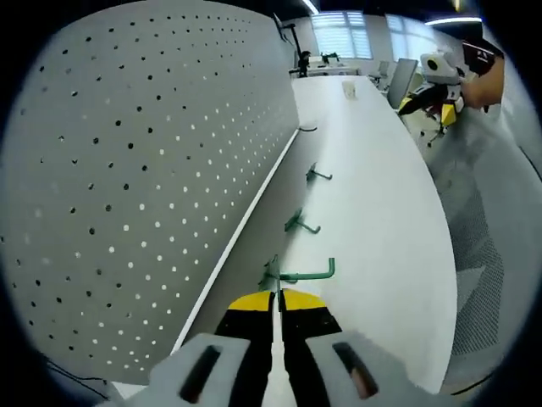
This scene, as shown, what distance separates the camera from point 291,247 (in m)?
0.250

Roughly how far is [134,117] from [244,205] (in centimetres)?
22.0

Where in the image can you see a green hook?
(306, 273)

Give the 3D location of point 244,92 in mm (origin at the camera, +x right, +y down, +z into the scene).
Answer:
(-49, -190, 252)

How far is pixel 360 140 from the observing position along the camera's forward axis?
0.406m

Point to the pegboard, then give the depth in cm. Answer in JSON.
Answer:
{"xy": [135, 186], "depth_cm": 12.7}

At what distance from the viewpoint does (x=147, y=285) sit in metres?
0.140

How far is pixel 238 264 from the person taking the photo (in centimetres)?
25.0

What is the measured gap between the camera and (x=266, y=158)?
35.3 centimetres

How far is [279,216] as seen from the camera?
0.969 feet

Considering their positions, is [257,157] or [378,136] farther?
[378,136]

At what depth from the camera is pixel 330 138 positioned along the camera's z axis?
1.452 feet

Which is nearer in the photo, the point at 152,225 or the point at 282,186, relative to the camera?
the point at 152,225

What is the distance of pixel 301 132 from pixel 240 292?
461 millimetres

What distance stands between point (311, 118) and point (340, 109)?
141 millimetres

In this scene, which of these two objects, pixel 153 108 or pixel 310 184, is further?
pixel 310 184

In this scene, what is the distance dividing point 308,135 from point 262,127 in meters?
0.203

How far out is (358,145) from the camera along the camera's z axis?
1.282 ft

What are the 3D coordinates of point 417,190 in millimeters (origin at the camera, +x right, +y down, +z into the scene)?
(269, -31, 253)
